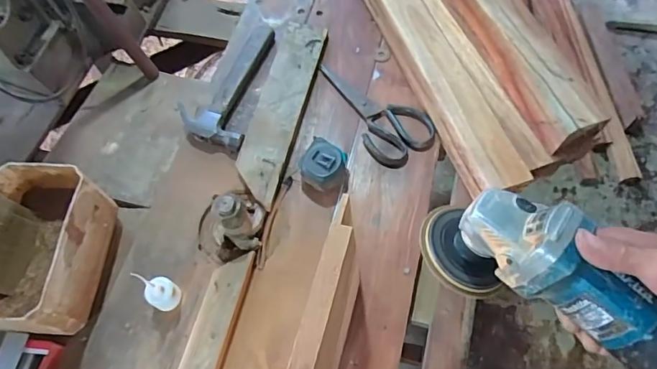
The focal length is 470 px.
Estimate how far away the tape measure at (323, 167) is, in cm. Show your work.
Opposite edges: (302, 155), (345, 181)
Physical size across the line of sight ≈ 7.2 cm
Size in the image = √((345 − 302)² + (181 − 155)²) = 50 px
Depth = focal length × physical size ÷ size in the image = 470 × 7.2 ÷ 50 = 67.7 cm
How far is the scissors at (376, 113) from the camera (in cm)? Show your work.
Opposite edges: (322, 74), (434, 127)
Physical size across the line of sight ≈ 19.6 cm
Size in the image = √((434 − 322)² + (127 − 74)²) = 124 px
Depth = focal length × physical size ÷ size in the image = 470 × 19.6 ÷ 124 = 74.3 cm
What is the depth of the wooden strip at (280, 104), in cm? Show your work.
Opposite edges: (309, 25), (252, 194)
Physical size across the line of sight ≈ 28.3 cm
Size in the image = √((309 − 252)² + (194 − 25)²) = 178 px
Depth = focal length × physical size ÷ size in the image = 470 × 28.3 ÷ 178 = 74.7 cm
